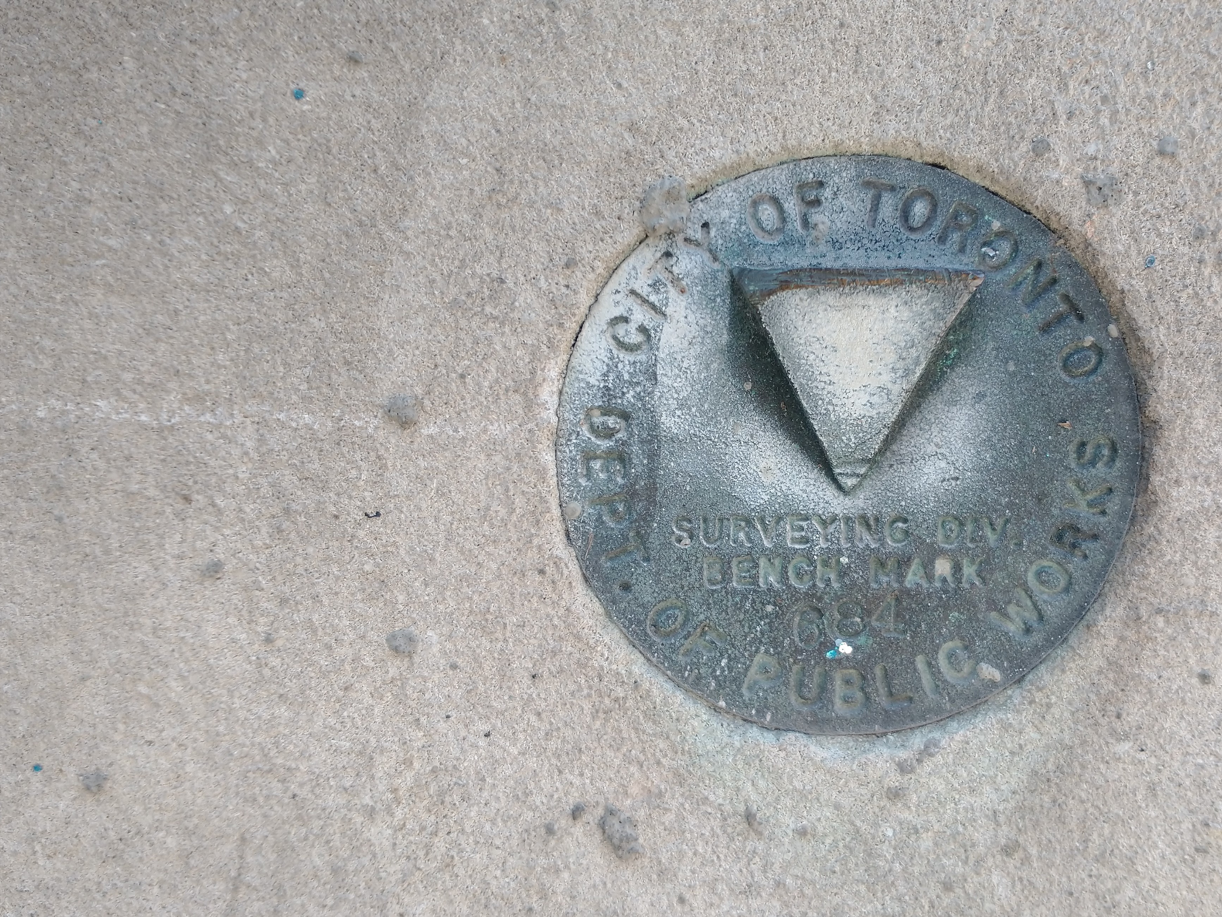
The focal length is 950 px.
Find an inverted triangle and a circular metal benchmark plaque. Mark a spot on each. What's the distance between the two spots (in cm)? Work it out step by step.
Inverted triangle: pixel (855, 346), depth ≈ 14.1 cm
Circular metal benchmark plaque: pixel (850, 445), depth ≈ 14.3 cm
Gap in the image plane ≈ 1.5 cm
Depth gap = 14.3 - 14.1 = 0.2 cm
Straight-line distance = sqrt(gap in the image plane^2 + depth gap^2) = sqrt(1.5^2 + 0.2^2) = 1.5 cm
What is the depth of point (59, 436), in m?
0.14
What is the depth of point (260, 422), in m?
0.14
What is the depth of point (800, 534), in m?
0.15
